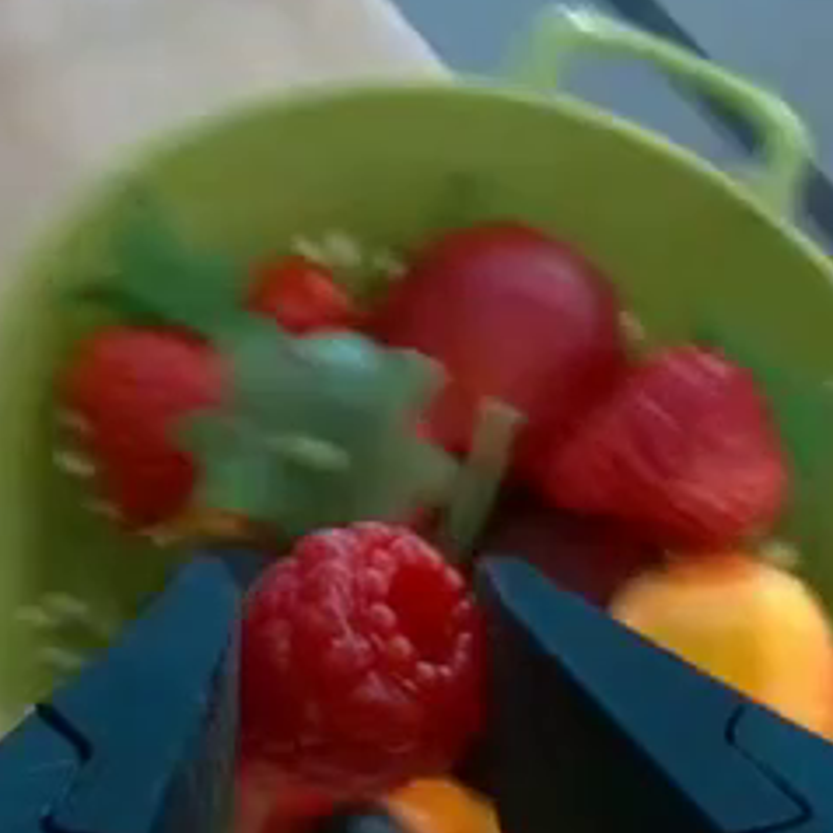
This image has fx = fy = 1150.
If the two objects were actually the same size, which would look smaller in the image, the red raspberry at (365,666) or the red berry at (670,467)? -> the red berry
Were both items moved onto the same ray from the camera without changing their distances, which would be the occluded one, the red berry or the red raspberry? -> the red berry
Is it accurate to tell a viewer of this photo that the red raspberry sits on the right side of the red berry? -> no
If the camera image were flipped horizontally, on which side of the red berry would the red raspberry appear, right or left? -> right
